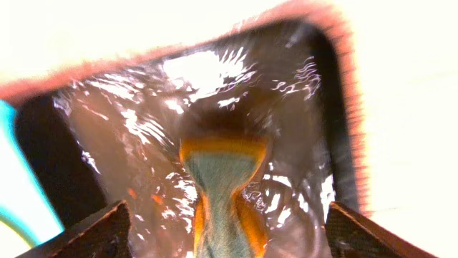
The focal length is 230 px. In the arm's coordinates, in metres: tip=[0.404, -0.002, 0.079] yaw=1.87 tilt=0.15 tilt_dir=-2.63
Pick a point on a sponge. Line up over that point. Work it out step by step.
Sponge: pixel (222, 172)
Where the gripper would land: (229, 165)
Gap right in the image ≈ -0.003 m
Gap up in the image ≈ -0.004 m
Image right, in the arm's axes = (cos(yaw), sin(yaw)) = (cos(1.87), sin(1.87)) = (-0.295, 0.956)
Image up, in the arm's axes = (-sin(yaw), cos(yaw)) = (-0.956, -0.295)
Move = gap right · image right + gap up · image up = -0.003 · (-0.295, 0.956) + (-0.004) · (-0.956, -0.295) = (0.005, -0.002) m
New position = tip + move = (0.404, -0.002) + (0.005, -0.002) = (0.409, -0.004) m
Length of the move = √(0.005² + (-0.002)²) = 0.005 m
Lined up to begin with (within 0.02 m)? 0.005 < 0.02, so yes
